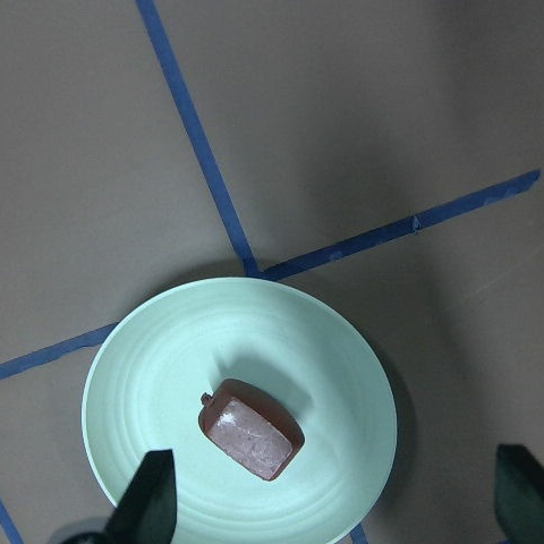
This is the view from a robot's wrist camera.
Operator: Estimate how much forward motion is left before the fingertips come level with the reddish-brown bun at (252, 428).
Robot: roughly 14.1 cm
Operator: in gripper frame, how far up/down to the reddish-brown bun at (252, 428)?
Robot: 4.9 cm down
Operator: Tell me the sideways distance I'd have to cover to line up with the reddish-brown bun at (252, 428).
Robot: 3.6 cm to the left
